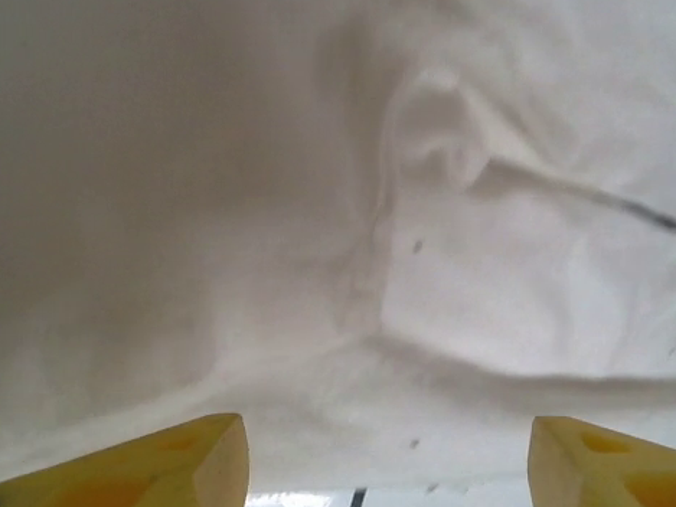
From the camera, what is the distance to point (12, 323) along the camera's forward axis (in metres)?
0.124

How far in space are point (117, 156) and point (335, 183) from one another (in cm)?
5.4

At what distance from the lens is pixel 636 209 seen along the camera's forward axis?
0.210m

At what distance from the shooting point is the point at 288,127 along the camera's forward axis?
145 millimetres

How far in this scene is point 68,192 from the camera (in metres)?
0.125

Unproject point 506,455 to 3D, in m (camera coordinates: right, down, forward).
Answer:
(0.058, 0.070, 0.195)

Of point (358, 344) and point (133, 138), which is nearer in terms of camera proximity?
point (133, 138)

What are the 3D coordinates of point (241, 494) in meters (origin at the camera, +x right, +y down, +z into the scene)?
(-0.016, 0.039, 0.095)

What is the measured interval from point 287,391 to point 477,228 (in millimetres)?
76

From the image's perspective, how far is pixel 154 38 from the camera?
128 mm

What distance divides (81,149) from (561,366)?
0.169m

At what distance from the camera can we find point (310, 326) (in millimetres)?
155

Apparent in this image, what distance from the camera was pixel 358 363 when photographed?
6.42 inches

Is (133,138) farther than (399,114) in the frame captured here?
No

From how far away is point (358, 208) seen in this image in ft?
0.513

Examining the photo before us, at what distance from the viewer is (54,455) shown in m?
0.131

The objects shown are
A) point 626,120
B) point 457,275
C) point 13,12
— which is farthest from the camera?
point 626,120

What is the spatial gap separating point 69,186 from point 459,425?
13.2 cm

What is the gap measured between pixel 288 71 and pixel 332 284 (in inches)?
2.23

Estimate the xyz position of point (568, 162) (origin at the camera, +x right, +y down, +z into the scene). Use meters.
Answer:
(0.080, -0.032, 0.191)

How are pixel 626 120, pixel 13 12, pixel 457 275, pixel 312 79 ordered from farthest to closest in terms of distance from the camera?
pixel 626 120 > pixel 457 275 > pixel 312 79 > pixel 13 12

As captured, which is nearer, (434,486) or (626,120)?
(434,486)

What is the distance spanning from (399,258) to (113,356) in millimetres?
79
